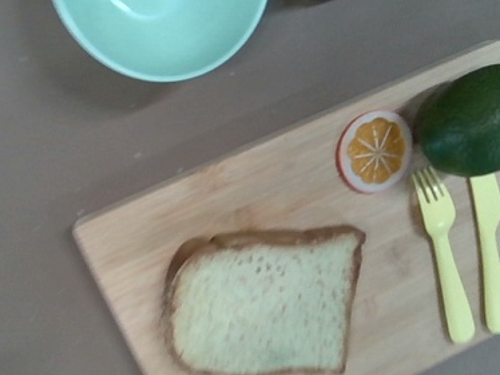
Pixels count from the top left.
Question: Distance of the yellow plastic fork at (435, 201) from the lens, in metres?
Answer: 0.378 m

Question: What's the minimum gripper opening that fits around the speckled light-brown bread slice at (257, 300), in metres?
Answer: 0.139 m

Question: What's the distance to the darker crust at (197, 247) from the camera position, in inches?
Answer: 14.1 in

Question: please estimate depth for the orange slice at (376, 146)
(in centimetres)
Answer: 36.1 cm

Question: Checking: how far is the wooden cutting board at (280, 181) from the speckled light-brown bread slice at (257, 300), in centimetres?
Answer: 8.5 cm

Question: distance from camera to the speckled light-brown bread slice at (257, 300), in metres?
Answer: 0.367 m

